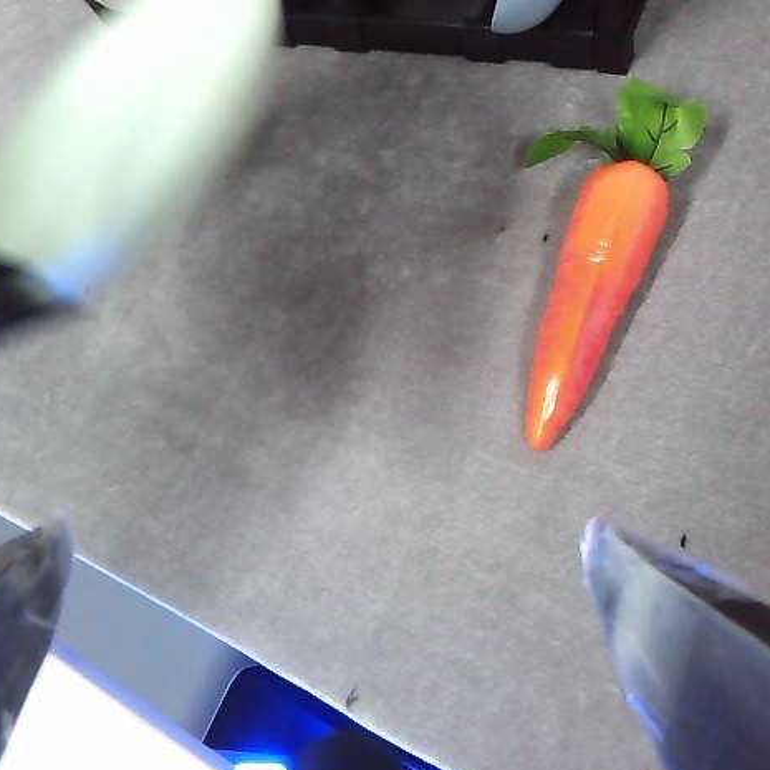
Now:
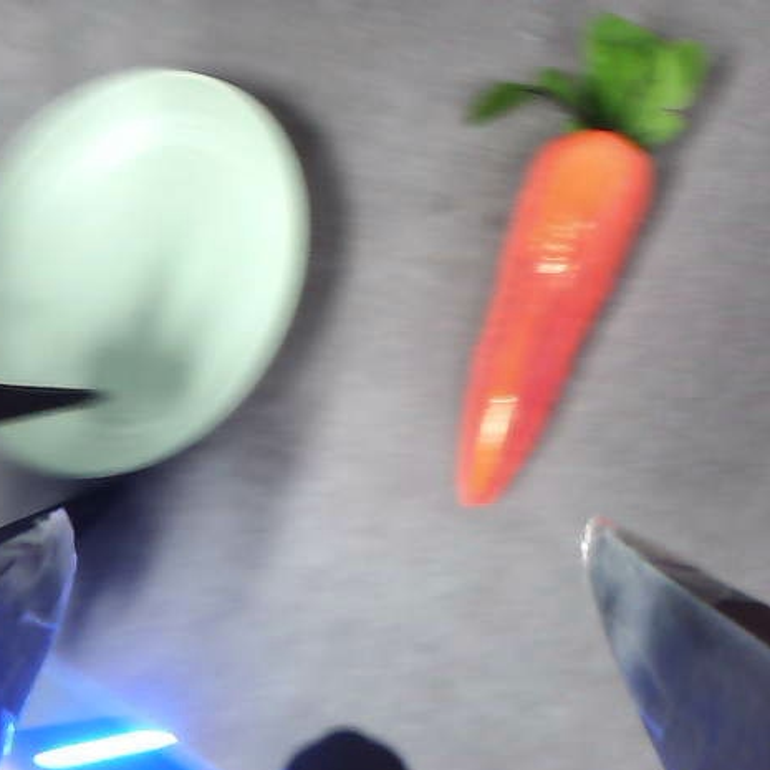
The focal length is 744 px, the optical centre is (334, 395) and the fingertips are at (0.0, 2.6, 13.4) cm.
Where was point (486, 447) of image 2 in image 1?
[548, 401]
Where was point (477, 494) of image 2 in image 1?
[543, 439]
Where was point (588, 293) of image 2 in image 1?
[625, 281]
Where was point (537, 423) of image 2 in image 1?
[587, 383]
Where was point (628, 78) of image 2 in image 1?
[650, 126]
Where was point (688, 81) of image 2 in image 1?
[696, 130]
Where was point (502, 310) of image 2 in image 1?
[556, 294]
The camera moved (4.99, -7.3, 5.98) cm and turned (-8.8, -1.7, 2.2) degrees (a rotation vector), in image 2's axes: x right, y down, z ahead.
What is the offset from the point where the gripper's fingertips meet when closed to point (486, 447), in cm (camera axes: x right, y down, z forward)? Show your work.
In image 1: (548, 401)
Lens distortion: small
With the camera's turn undone = (548, 401) rotated by (8.8, 1.7, -2.2) degrees = (573, 277)
Shift in y = 277 − 447 = -170 px
Pixels from centre = 277 − 395 = -118 px
Depth = (focal length × move down − pixels from centre × move ahead) ÷ shift = (744 × (-7.3) − (-118) × 5.98) ÷ (-170) = (-5431.2 − (-705.64)) ÷ (-170) = -4725.56 ÷ (-170) = 27.8 cm
Right of the camera = (x − centre x) × depth ÷ focal length = (486 − 334) × 27.8 ÷ 744 = 5.7 cm
Down from the camera = (y − centre y) × depth ÷ focal length = (447 − 395) × 27.8 ÷ 744 = 1.9 cm
Offset = (right, down, depth) − fingertips = (5.7, 1.9, 27.8) − (0.0, 2.6, 13.4) = (5.7, -0.7, 14.4) cm
Would the fingertips close on that exact spot? no
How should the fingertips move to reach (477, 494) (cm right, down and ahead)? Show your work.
In image 1: (543, 439)
Lens distortion: small
With the camera's turn undone = (543, 439) rotated by (8.8, 1.7, -2.2) degrees = (567, 316)
Shift in y = 316 − 494 = -178 px
Pixels from centre = 316 − 395 = -79 px
Depth = (focal length × move down − pixels from centre × move ahead) ÷ shift = (744 × (-7.3) − (-79) × 5.98) ÷ (-178) = (-5431.2 − (-472.42)) ÷ (-178) = -4958.78 ÷ (-178) = 27.9 cm
Right of the camera = (x − centre x) × depth ÷ focal length = (477 − 334) × 27.9 ÷ 744 = 5.4 cm
Down from the camera = (y − centre y) × depth ÷ focal length = (494 − 395) × 27.9 ÷ 744 = 3.7 cm
Offset = (right, down, depth) − fingertips = (5.4, 3.7, 27.9) − (0.0, 2.6, 13.4) = (5.4, 1.1, 14.5) cm
Would the fingertips close on that exact spot? no
